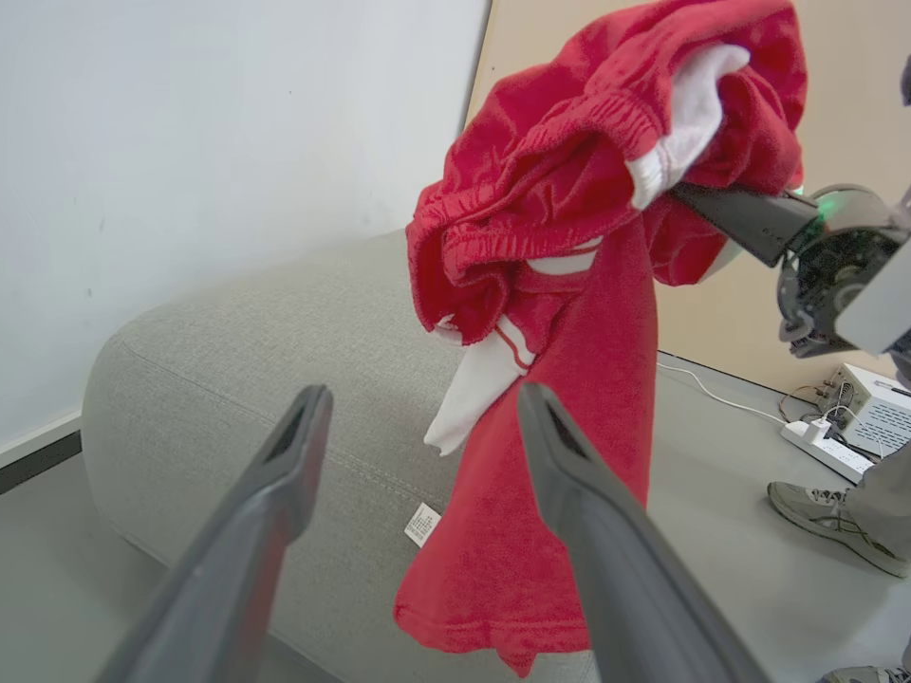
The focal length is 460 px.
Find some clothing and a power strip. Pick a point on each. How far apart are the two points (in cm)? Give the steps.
Clothing: at (564, 190), depth ≈ 19.9 cm
Power strip: at (826, 446), depth ≈ 121.2 cm
Offset across the image ≈ 108.7 cm
Depth offset = 121.2 - 19.9 = 101.3 cm
Total distance = √(offset across the image² + depth offset²) = √(108.7² + 101.3²) = 148.6 cm
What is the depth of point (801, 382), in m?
1.424
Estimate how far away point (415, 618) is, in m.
0.282
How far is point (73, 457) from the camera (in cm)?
70.6
